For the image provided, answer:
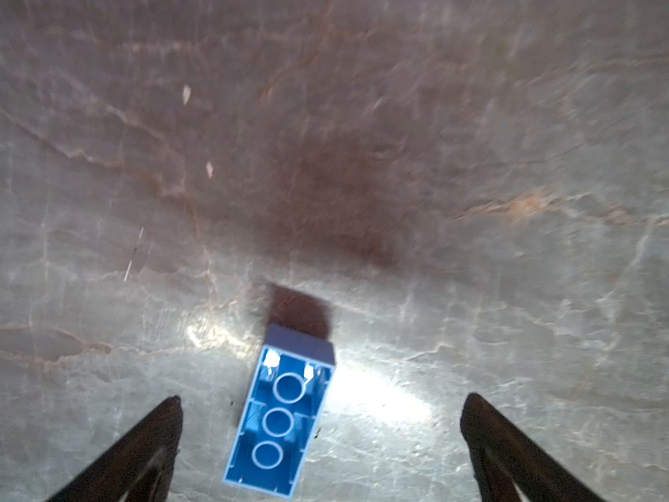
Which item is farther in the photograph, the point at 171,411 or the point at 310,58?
the point at 310,58

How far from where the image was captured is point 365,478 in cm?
15.6

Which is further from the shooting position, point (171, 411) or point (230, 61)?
point (230, 61)

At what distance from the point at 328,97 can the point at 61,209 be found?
0.409 feet

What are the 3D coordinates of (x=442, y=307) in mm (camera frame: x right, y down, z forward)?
(52, 26, 141)

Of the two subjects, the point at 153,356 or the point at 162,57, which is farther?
the point at 153,356

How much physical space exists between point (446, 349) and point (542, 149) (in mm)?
97

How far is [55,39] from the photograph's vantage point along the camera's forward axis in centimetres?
10.7

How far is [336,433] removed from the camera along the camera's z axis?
5.90 inches

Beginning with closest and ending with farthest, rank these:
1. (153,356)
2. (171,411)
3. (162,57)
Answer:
1. (171,411)
2. (162,57)
3. (153,356)

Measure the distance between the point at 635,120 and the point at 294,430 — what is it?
20.0 cm

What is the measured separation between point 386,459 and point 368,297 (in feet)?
0.28

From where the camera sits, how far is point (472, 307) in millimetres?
142

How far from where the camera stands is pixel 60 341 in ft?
0.42

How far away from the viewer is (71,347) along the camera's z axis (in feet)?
0.43

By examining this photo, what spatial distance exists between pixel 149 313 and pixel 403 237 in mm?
124

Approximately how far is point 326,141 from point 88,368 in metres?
0.15

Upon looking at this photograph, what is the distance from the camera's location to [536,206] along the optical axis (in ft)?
0.44

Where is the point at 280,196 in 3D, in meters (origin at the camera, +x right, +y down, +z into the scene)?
(-0.024, -0.023, 0.126)

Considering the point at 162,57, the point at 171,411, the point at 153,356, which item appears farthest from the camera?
the point at 153,356

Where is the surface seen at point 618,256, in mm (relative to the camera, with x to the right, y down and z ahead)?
(136, 3, 143)

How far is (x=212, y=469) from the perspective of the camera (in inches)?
5.85

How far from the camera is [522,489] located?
0.07 m
